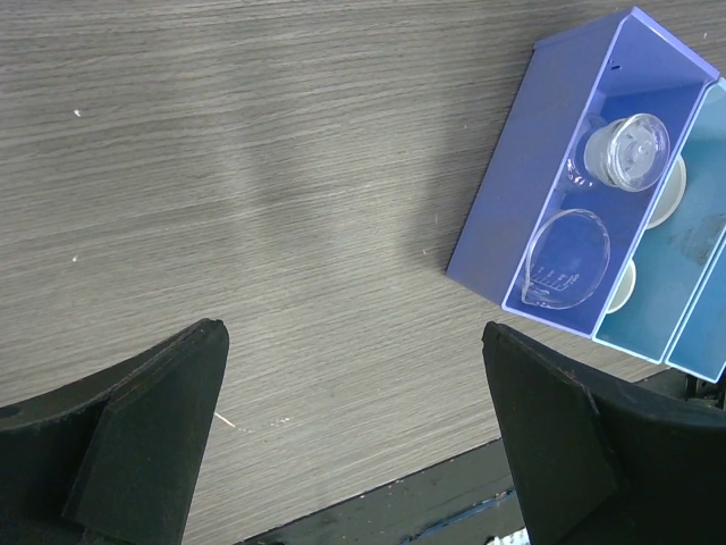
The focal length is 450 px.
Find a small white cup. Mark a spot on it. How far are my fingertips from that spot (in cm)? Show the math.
Where the fingertips would meet: at (354, 329), depth: about 14.9 cm
Small white cup: at (672, 195), depth: about 31.9 cm
Forward = object depth - fingertip depth = 31.9 - 14.9 = 17.0 cm
Right of the fingertips: about 22.6 cm
Down from the fingertips: about -7.5 cm
Distance = sqrt(forward^2 + right^2 + down^2) = sqrt(17.0^2 + 22.6^2 + (-7.5)^2) = 29.3 cm
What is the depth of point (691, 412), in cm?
7.2
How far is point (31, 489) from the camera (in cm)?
6.0
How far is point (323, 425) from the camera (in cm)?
30.8
